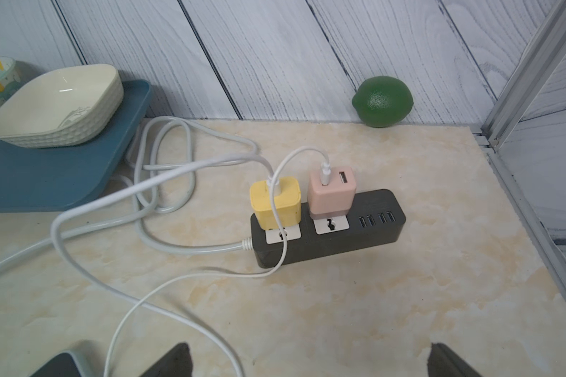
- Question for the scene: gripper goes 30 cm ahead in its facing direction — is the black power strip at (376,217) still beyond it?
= no
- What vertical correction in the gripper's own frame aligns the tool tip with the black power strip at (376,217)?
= 2.7 cm down
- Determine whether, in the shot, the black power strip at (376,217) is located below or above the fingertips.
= above
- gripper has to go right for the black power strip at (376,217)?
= yes
